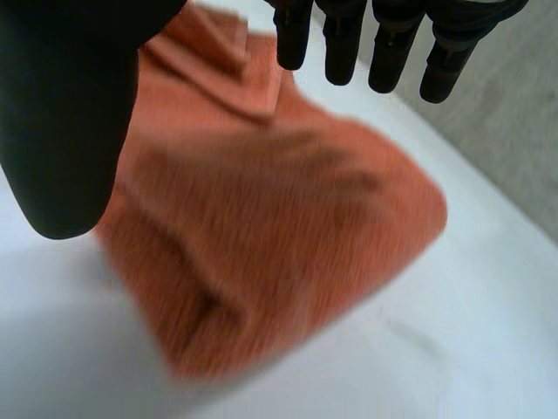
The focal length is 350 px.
What's the 3D distance the spot at column 520, row 187 to the spot at column 542, row 374? Report lengths in centimeters. Round it. 42 centimeters.
How far does the camera sit from the spot at column 357, row 346? Report lengths in centimeters. Round it. 17 centimeters.
Where along the depth axis is the spot at column 542, row 374, counting from the camera? Report lengths in centimeters. Round it. 25 centimeters.
